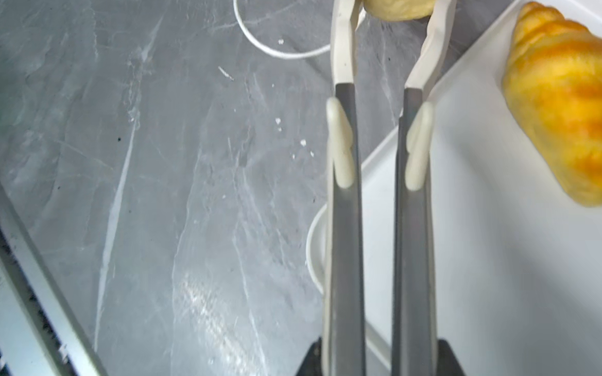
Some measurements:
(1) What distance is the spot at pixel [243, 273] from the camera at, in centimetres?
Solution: Approximately 25.1 centimetres.
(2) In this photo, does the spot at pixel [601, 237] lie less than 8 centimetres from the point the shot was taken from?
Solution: No.
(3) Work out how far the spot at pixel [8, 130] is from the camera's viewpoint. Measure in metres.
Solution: Approximately 0.326 metres.
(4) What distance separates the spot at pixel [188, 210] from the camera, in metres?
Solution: Approximately 0.273 metres.
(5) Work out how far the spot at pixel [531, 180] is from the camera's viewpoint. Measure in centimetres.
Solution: Approximately 21.7 centimetres.
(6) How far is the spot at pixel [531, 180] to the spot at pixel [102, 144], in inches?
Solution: Approximately 12.7 inches.
